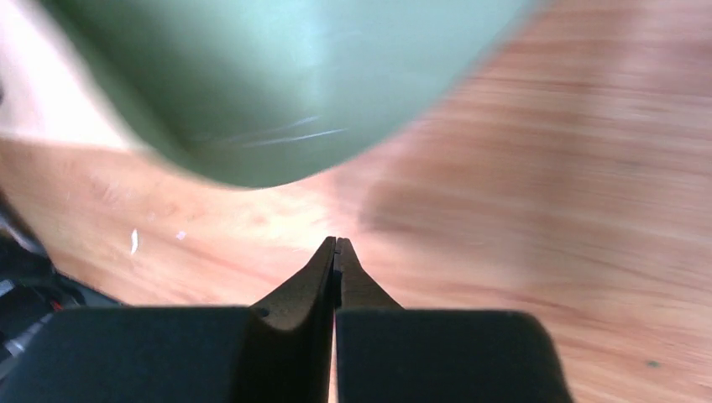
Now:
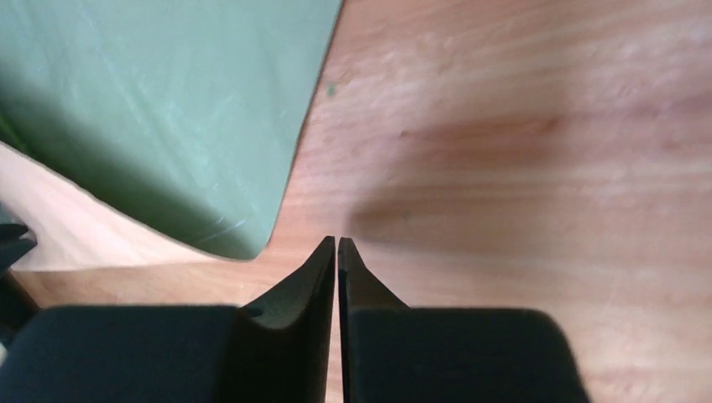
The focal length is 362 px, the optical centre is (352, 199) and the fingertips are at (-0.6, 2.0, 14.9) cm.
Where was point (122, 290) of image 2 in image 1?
[117, 180]
